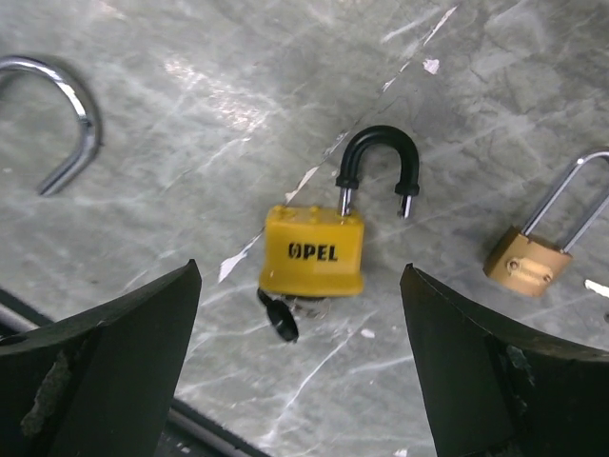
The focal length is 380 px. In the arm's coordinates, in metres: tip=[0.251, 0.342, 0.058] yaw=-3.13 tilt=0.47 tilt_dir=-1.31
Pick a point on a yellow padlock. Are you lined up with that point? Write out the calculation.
Yellow padlock: pixel (314, 243)
Spot straight below the gripper: (304, 252)
Gap right in the picture ≈ 0.004 m
Gap up in the picture ≈ 0.004 m
Picture right, in the arm's axes = (cos(yaw), sin(yaw)) = (cos(-3.13), sin(-3.13)) = (-1.000, -0.012)
Picture up, in the arm's axes = (-sin(yaw), cos(yaw)) = (0.012, -1.000)
Move = gap right × picture right + gap up × picture up = 0.004 × (-1.000, -0.012) + 0.004 × (0.012, -1.000) = (-0.004, -0.004) m
New position = tip + move = (0.251, 0.342) + (-0.004, -0.004) = (0.247, 0.338) m
Distance to move = √((-0.004)² + (-0.004)²) = 0.006 m
Lined up (within 0.02 m)? 0.006 < 0.02, so yes
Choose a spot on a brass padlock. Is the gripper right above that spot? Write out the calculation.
Brass padlock: pixel (525, 262)
Spot straight below the gripper: (304, 252)
Gap right in the picture ≈ 0.102 m
Gap up in the picture ≈ -0.009 m
Picture right, in the arm's axes = (cos(yaw), sin(yaw)) = (cos(-3.13), sin(-3.13)) = (-1.000, -0.012)
Picture up, in the arm's axes = (-sin(yaw), cos(yaw)) = (0.012, -1.000)
Move = gap right × picture right + gap up × picture up = 0.102 × (-1.000, -0.012) + (-0.009) × (0.012, -1.000) = (-0.102, 0.008) m
New position = tip + move = (0.251, 0.342) + (-0.102, 0.008) = (0.149, 0.350) m
Distance to move = √((-0.102)² + 0.008²) = 0.102 m
Lined up (within 0.02 m)? 0.102 ≥ 0.02, so no
